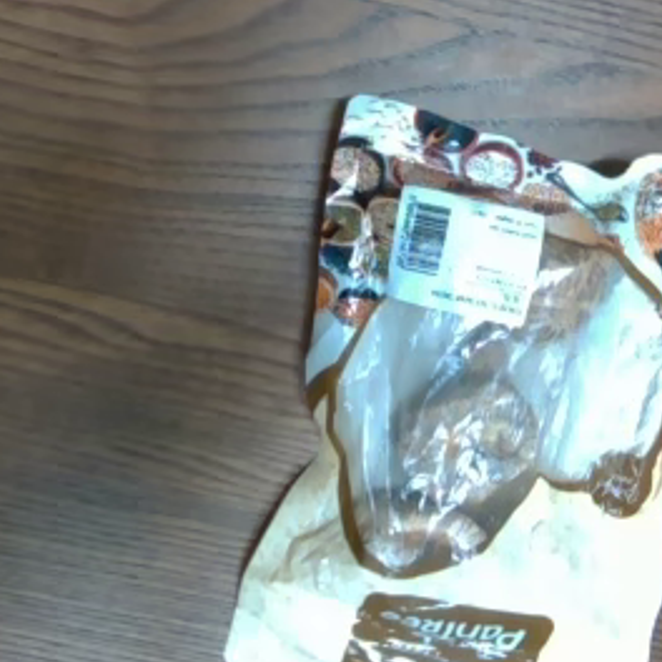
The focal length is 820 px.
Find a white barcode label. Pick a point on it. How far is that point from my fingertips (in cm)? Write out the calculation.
Where the fingertips would meet: at (295, 580), depth ≈ 9.5 cm
White barcode label: at (467, 241), depth ≈ 27.5 cm
Ahead = object depth − fingertip depth = 27.5 − 9.5 = 18.0 cm
Right of the fingertips ≈ 5.6 cm
Down from the fingertips ≈ -5.1 cm
Distance = √(ahead² + right² + down²) = √(18.0² + 5.6² + (-5.1)²) = 19.5 cm
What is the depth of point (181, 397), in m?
0.306
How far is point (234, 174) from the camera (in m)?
0.295
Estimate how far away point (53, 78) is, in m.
0.288
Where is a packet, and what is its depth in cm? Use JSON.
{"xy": [530, 292], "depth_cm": 27.8}
